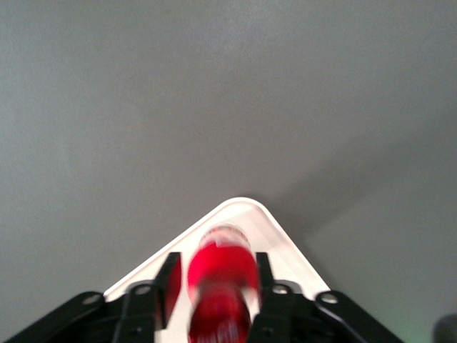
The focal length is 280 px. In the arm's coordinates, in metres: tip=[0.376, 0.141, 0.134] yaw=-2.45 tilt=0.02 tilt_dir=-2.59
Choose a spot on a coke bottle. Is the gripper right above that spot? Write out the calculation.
Coke bottle: at (222, 275)
Spot straight below the gripper: (214, 266)
Offset right in the picture ≈ 0.006 m
Offset up in the picture ≈ 0.008 m, after correcting for the viewing angle (in raw pixels, the point is below the landing spot)
Picture right, in the arm's axes = (cos(yaw), sin(yaw)) = (cos(-2.45), sin(-2.45)) = (-0.770, -0.638)
Picture up, in the arm's axes = (-sin(yaw), cos(yaw)) = (0.638, -0.770)
Move = offset right × picture right + offset up × picture up = 0.006 × (-0.770, -0.638) + 0.008 × (0.638, -0.770) = (0.000, -0.010) m
Goal = tip + move = (0.376, 0.141) + (0.000, -0.010) = (0.376, 0.131) m
Distance to move = √(0.000² + (-0.010)²) = 0.010 m
Lined up (within 0.02 m)? 0.010 < 0.02, so yes
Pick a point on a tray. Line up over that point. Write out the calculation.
Tray: at (285, 246)
Spot straight below the gripper: (214, 266)
Offset right in the picture ≈ 0.067 m
Offset up in the picture ≈ -0.043 m, after correcting for the viewing angle (in raw pixels, the point is above the landing spot)
Picture right, in the arm's axes = (cos(yaw), sin(yaw)) = (cos(-2.45), sin(-2.45)) = (-0.770, -0.638)
Picture up, in the arm's axes = (-sin(yaw), cos(yaw)) = (0.638, -0.770)
Move = offset right × picture right + offset up × picture up = 0.067 × (-0.770, -0.638) + (-0.043) × (0.638, -0.770) = (-0.079, -0.010) m
Goal = tip + move = (0.376, 0.141) + (-0.079, -0.010) = (0.297, 0.131) m
Distance to move = √((-0.079)² + (-0.010)²) = 0.080 m
Lined up already (within 0.02 m)? 0.080 ≥ 0.02, so no
